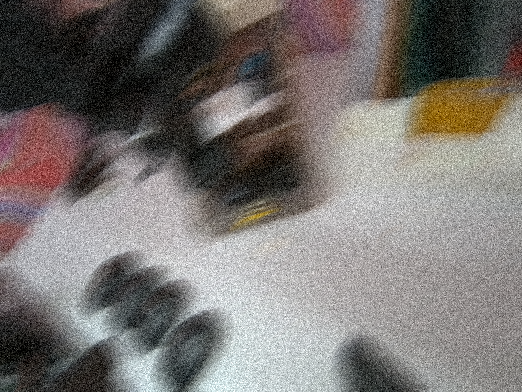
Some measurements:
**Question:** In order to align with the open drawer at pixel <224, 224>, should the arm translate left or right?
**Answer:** left

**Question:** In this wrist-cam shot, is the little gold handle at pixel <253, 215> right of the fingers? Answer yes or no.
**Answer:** yes

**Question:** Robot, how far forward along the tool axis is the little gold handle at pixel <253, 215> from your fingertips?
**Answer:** 27.9 cm

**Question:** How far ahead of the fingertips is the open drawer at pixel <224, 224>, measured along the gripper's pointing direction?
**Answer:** 28.2 cm

